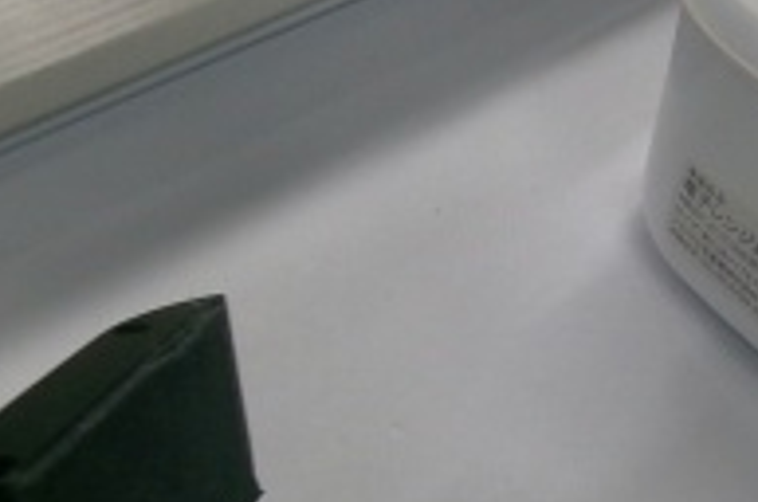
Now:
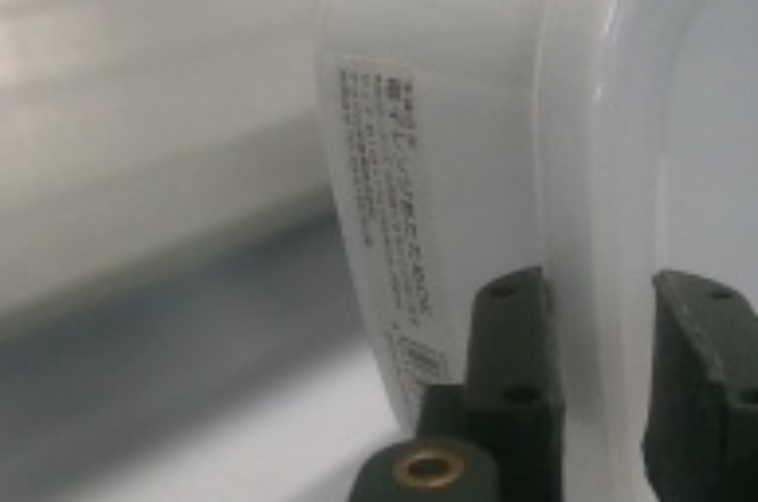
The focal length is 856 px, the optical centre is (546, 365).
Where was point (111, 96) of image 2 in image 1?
out of view
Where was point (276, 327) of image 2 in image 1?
[428, 59]
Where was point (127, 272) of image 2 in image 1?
out of view
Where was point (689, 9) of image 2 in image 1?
out of view
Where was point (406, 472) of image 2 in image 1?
on the gripper
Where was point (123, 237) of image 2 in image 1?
out of view
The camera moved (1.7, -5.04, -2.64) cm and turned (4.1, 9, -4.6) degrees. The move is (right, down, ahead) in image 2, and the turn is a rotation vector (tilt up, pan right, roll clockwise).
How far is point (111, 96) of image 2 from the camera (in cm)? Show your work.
Match in image 1: out of view, so can't triangulate
Depth by eye ≈ 23.5 cm
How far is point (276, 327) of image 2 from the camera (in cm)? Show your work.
Match in image 1: (428, 59)
Lens distortion: small
With the camera's turn undone = (428, 59) rotated by (-4.1, -9, 4.6) degrees = (315, 104)
Parallax in y = 104 - 327 = -223 px
Pixels from centre = 104 - 365 = -261 px
Depth = (focal length * move down - pixels from centre * move ahead) / parallax = (856 * (-5.04) - (-261) * (-2.64)) / (-223) = (-4314.24 - 689.04) / (-223) = -5003.28 / (-223) = 22.4 cm
